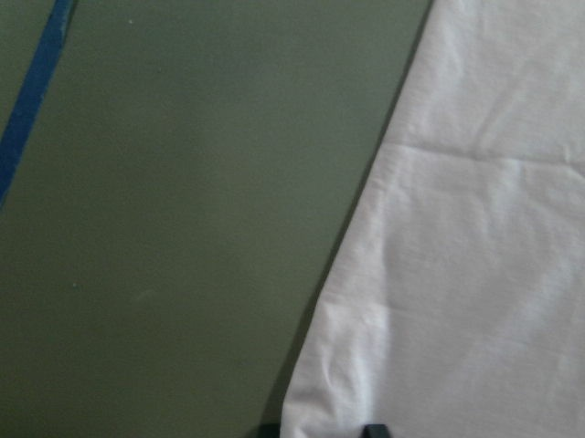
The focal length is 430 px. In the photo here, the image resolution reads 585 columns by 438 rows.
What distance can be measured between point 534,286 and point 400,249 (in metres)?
0.049

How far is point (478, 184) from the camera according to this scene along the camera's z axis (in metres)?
0.156

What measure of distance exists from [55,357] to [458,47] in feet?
0.615

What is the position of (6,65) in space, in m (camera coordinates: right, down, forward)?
(-0.111, -0.061, 0.164)

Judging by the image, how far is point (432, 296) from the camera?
0.152m

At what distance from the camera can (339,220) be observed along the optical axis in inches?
6.12

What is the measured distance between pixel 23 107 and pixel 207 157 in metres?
0.074

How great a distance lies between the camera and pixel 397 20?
0.532ft

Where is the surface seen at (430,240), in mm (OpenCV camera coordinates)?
(50, 7, 154)

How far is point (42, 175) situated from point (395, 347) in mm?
144

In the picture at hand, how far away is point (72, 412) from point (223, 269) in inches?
2.89

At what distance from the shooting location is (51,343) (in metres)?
0.153

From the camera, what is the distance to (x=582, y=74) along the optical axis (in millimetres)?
159

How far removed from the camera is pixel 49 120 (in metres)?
0.161

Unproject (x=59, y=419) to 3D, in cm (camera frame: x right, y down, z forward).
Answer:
(-8.3, 7.0, 15.0)

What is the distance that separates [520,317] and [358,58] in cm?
11.1

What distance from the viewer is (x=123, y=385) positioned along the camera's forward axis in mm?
151

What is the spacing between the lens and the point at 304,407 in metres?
0.149
